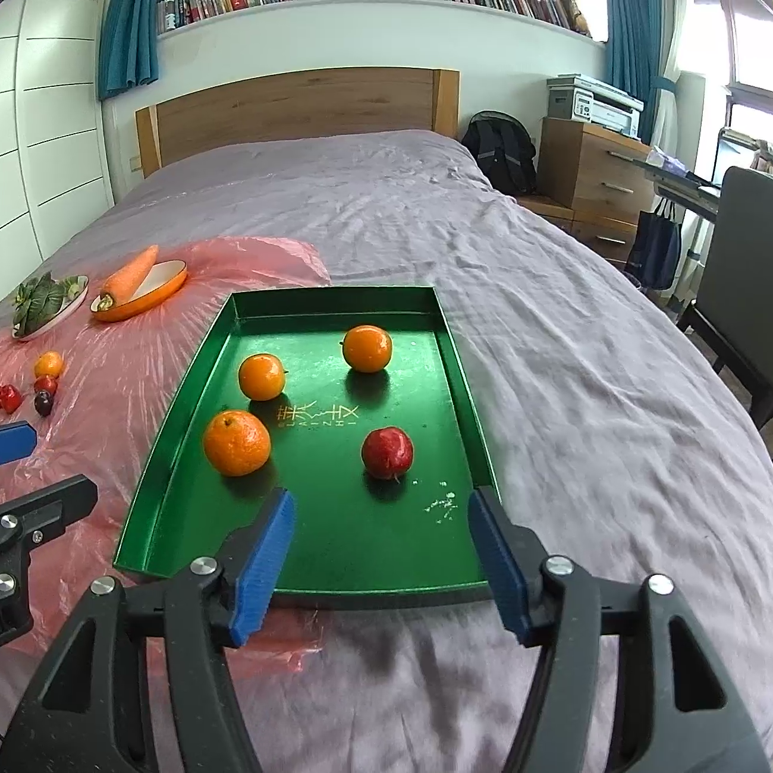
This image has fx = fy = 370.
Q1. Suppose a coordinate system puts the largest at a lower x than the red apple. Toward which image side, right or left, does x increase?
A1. right

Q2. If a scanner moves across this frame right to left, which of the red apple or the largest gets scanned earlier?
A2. the red apple

